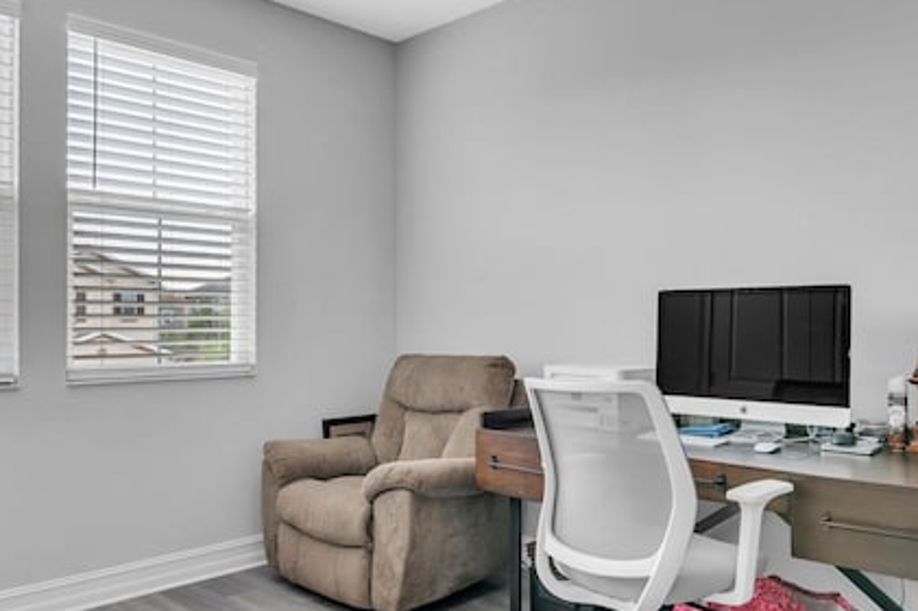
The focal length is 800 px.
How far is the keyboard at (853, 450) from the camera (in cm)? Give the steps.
Edges: (822, 452), (882, 445)
Real span: about 18.1 cm
Span in pixels = sqrt((882 - 822)^2 + (452 - 445)^2) = 60 px
Depth = focal length * real span / span in pixels = 800 * 18.1 / 60 = 241.3 cm
